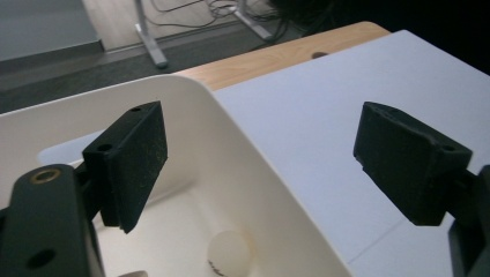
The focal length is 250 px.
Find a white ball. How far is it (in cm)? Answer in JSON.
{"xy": [229, 253], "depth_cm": 23.4}
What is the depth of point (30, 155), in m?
0.18
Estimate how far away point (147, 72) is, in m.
1.52
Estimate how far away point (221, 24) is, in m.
2.00
